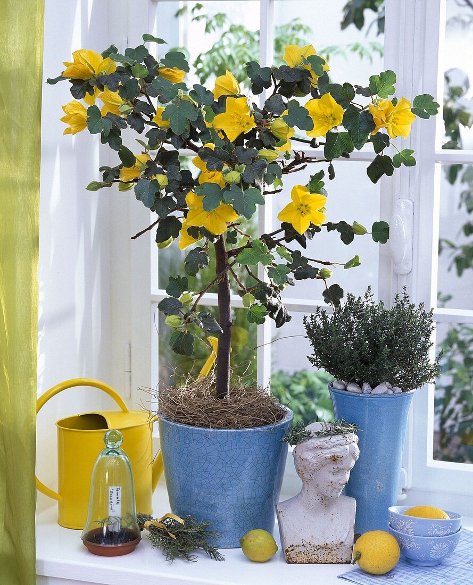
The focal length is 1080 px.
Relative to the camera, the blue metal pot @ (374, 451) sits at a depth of 6 ft.
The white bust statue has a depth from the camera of 6 ft.
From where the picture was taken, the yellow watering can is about 6 ft away.
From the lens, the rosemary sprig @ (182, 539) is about 6 ft away.
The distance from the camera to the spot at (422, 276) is 6 ft.
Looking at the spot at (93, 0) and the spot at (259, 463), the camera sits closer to the spot at (259, 463).
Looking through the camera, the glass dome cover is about 6 ft away.
